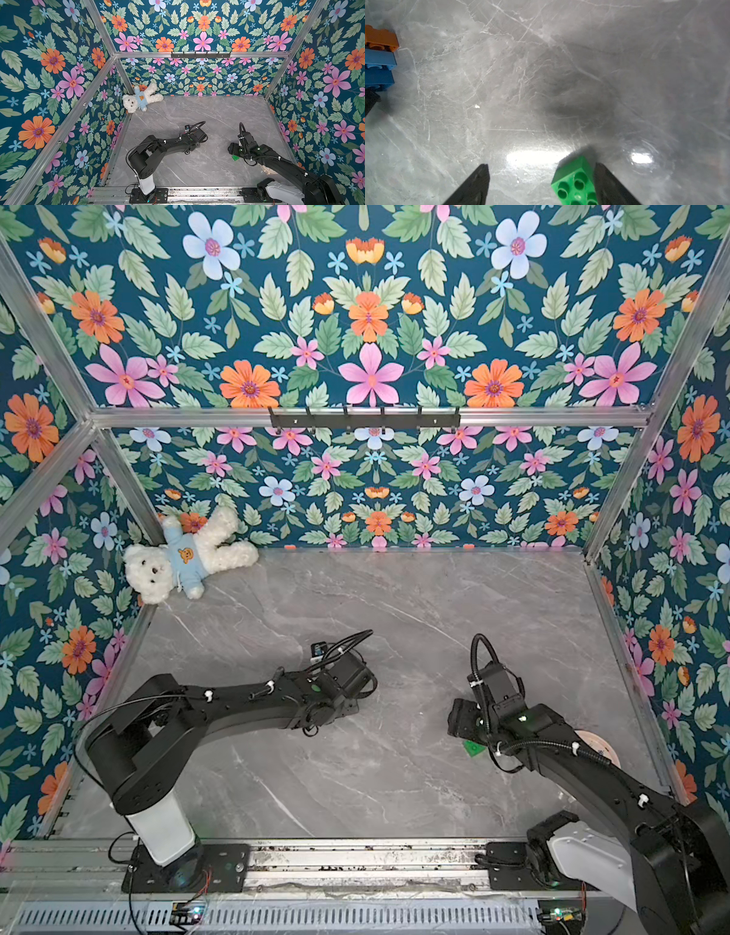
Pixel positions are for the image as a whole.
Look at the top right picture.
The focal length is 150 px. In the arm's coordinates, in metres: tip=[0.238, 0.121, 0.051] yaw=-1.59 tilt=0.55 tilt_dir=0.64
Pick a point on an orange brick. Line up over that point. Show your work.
Orange brick: pixel (374, 37)
Going straight down, the gripper lands at: (554, 145)
Error right in the picture: about -0.227 m
Error up in the picture: about 0.106 m
Picture right, in the arm's axes = (cos(yaw), sin(yaw)) = (cos(-1.59), sin(-1.59)) = (-0.019, -1.000)
Picture up, in the arm's axes = (-sin(yaw), cos(yaw)) = (1.000, -0.019)
Move = error right * picture right + error up * picture up = -0.227 * (-0.019, -1.000) + 0.106 * (1.000, -0.019) = (0.110, 0.225) m
Goal = tip + move = (0.238, 0.121) + (0.110, 0.225) = (0.348, 0.346) m
Length of the move = sqrt(0.110^2 + 0.225^2) = 0.250 m
Lined up already (within 0.02 m)? 0.250 >= 0.02, so no
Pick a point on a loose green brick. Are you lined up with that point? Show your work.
Loose green brick: pixel (575, 187)
Going straight down, the gripper lands at: (554, 145)
Error right in the picture: about 0.022 m
Error up in the picture: about -0.019 m
Picture right, in the arm's axes = (cos(yaw), sin(yaw)) = (cos(-1.59), sin(-1.59)) = (-0.019, -1.000)
Picture up, in the arm's axes = (-sin(yaw), cos(yaw)) = (1.000, -0.019)
Move = error right * picture right + error up * picture up = 0.022 * (-0.019, -1.000) + (-0.019) * (1.000, -0.019) = (-0.019, -0.022) m
Goal = tip + move = (0.238, 0.121) + (-0.019, -0.022) = (0.219, 0.099) m
Length of the move = sqrt((-0.019)^2 + (-0.022)^2) = 0.029 m
Lined up (within 0.02 m)? 0.029 >= 0.02, so no
